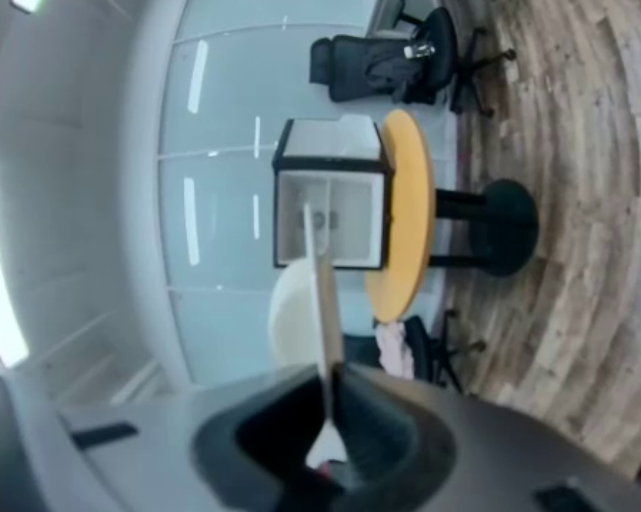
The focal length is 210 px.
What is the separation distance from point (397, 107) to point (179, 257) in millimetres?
1997

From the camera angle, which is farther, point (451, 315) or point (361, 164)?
point (451, 315)

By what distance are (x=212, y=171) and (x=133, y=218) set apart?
2.867 ft

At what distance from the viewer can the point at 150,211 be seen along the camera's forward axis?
149.9 cm

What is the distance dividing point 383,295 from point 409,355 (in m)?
0.66

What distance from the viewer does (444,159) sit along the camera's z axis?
55.68 inches

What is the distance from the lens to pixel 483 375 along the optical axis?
1005mm

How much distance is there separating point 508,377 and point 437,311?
0.77 m

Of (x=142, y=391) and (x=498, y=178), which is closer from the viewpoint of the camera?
(x=498, y=178)

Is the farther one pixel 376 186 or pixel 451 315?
pixel 451 315

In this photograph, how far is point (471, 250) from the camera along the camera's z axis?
119.3cm

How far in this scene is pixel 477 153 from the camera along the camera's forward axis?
1155 millimetres

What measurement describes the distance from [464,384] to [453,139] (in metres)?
1.78

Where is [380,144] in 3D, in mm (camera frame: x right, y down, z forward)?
(231, -435, 771)

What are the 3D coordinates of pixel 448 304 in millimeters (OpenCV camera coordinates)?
(965, 362, 1448)

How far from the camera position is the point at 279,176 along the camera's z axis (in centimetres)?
80.4

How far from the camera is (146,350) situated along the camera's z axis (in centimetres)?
178.0

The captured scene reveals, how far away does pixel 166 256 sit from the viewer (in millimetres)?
1575

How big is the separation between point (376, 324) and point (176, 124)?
2165mm

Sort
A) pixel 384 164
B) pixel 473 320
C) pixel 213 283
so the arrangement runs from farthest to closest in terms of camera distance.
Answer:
pixel 213 283 → pixel 473 320 → pixel 384 164

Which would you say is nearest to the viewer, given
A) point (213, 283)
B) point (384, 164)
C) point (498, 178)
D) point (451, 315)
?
point (384, 164)

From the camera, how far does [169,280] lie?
161.9cm

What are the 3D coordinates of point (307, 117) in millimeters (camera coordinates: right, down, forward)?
(-91, -942, 1328)
